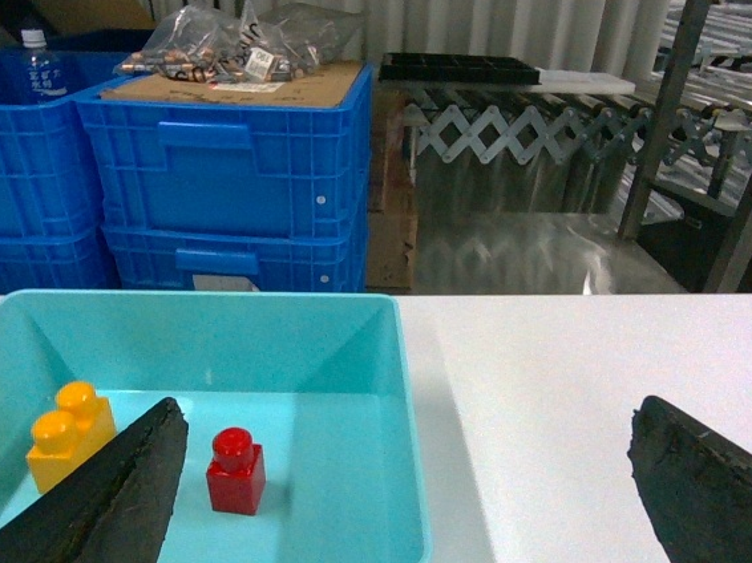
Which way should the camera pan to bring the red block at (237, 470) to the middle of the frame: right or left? Left.
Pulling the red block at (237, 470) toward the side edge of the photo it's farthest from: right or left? Right.
